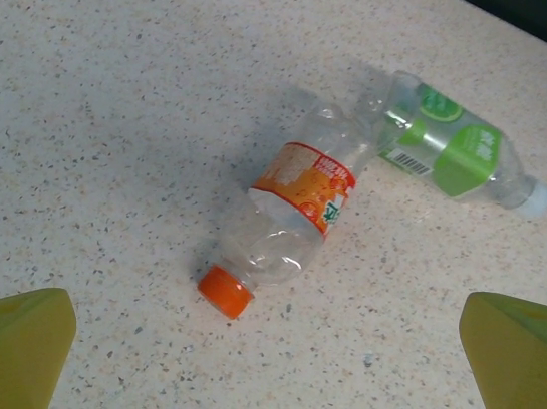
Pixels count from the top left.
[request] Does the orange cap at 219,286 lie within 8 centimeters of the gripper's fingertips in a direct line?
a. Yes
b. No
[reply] b. No
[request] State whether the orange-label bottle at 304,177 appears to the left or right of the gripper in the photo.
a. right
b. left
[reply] a. right
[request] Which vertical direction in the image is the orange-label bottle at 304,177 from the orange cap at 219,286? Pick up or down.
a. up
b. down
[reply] a. up
